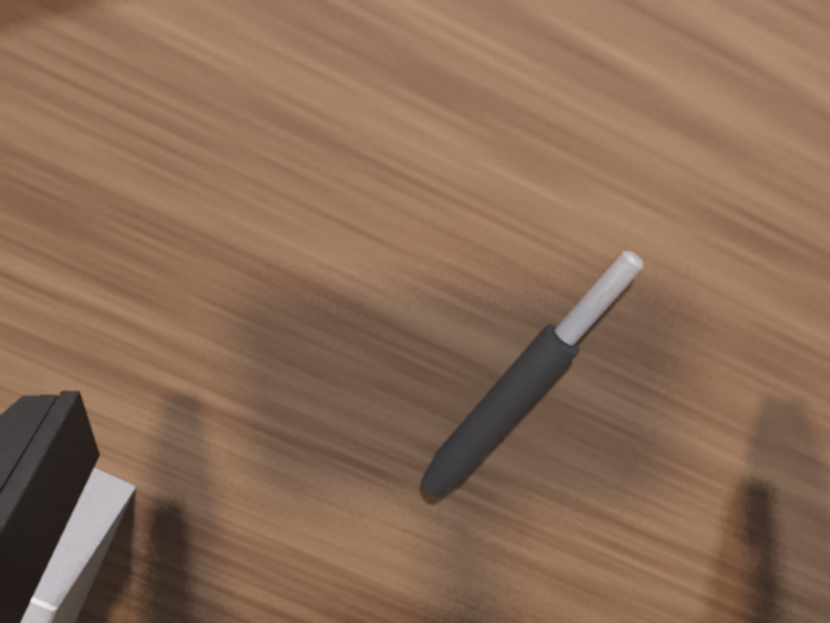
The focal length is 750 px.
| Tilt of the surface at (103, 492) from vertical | 0 degrees |
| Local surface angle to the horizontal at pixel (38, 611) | 1 degree |
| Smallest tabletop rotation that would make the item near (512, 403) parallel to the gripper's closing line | 58 degrees |
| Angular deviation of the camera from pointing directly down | 29 degrees |
